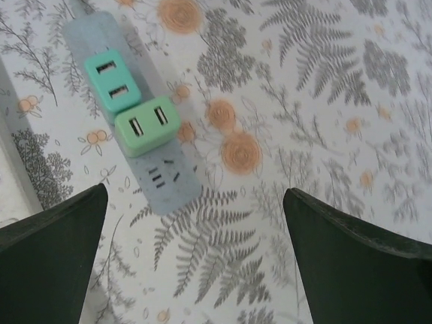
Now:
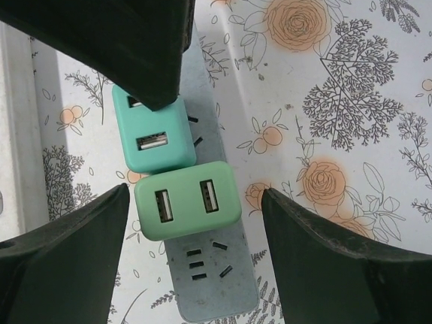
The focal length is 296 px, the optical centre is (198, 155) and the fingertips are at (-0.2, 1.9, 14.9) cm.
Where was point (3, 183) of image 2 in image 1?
out of view
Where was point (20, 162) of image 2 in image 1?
[3, 141]
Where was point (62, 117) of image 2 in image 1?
[21, 107]
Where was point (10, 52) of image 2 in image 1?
out of view
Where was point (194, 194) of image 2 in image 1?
[152, 116]
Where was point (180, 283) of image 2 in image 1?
[149, 192]
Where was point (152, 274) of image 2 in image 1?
[125, 203]
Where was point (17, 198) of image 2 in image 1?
[10, 167]
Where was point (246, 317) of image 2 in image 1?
[195, 212]
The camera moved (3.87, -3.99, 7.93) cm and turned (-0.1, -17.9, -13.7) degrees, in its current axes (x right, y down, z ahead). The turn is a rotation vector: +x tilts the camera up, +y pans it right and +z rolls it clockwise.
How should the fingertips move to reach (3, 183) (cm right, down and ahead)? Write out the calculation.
In image 1: out of view, so can't triangulate
Depth by eye ≈ 16.5 cm
Right of the camera = (x - centre x) * depth / focal length = (3 - 198) * 16.5 / 296 = -10.9 cm
Down from the camera = (y - centre y) * depth / focal length = (183 - 155) * 16.5 / 296 = 1.6 cm
From the fingertips = (right, down, depth) - fingertips = (-10.9, 1.6, 16.5) - (-0.2, 1.9, 14.9) = (-10.7, -0.3, 1.6) cm
Would the fingertips close on that exact spot? no
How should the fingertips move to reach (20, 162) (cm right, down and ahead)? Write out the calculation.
In image 1: (3, 141)
Lens distortion: small
With the camera's turn undone = (3, 141) rotated by (0.1, 17.9, 13.7) degrees = (123, 113)
Disparity in x = 123 - 20 = 103 px
Pixels from centre = 123 - 198 = -75 px
Depth = (focal length * move right - pixels from centre * move ahead) / disparity = (296 * 3.87 - (-75) * 7.93) / 103 = (1145.52 - (-594.75)) / 103 = 1740.27 / 103 = 16.9 cm
Right of the camera = (x - centre x) * depth / focal length = (20 - 198) * 16.9 / 296 = -10.2 cm
Down from the camera = (y - centre y) * depth / focal length = (162 - 155) * 16.9 / 296 = 0.4 cm
From the fingertips = (right, down, depth) - fingertips = (-10.2, 0.4, 16.9) - (-0.2, 1.9, 14.9) = (-10.0, -1.5, 2.0) cm
Would the fingertips close on that exact spot? no
